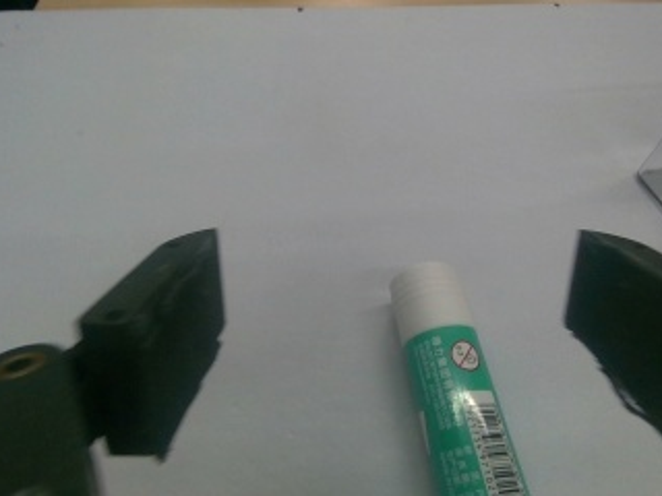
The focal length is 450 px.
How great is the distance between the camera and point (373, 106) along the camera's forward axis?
10.06 inches

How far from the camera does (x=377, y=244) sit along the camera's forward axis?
19.5cm

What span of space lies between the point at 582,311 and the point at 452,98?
19.9 centimetres

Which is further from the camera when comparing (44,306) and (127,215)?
(127,215)

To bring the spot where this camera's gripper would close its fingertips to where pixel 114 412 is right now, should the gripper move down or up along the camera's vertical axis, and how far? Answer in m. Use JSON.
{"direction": "down", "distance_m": 0.018}

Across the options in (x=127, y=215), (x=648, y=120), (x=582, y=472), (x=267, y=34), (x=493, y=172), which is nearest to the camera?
(x=582, y=472)

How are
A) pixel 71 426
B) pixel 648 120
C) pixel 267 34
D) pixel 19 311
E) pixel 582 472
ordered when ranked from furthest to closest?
pixel 267 34
pixel 648 120
pixel 19 311
pixel 582 472
pixel 71 426

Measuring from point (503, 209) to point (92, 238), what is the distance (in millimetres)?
184

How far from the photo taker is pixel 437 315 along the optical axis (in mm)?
148

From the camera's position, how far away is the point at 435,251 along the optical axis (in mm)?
194

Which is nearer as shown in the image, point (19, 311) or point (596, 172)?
point (19, 311)

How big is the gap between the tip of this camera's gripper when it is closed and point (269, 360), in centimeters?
6.9

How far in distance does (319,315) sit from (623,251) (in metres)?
0.112

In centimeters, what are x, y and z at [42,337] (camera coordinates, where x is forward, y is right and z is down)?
(16.6, -10.4, 3.3)

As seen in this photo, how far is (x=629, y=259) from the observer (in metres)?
0.079

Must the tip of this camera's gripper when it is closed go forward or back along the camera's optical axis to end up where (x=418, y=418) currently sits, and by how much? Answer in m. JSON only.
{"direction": "forward", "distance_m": 0.037}

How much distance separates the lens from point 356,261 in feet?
0.620

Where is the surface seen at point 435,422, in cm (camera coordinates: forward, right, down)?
(13.2, 3.1, 5.2)

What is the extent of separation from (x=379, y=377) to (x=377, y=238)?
63 mm

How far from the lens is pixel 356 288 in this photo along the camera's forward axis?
0.181 m

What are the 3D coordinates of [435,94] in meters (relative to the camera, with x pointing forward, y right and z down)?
(0.265, 0.063, -0.092)

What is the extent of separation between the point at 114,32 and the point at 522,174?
0.880 feet

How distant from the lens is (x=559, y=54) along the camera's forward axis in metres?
0.297

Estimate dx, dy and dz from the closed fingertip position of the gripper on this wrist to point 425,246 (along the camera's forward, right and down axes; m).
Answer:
(0.082, 0.027, -0.008)

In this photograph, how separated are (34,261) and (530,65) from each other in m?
0.300

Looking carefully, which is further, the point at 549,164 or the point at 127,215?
the point at 549,164

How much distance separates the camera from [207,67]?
27.4 cm
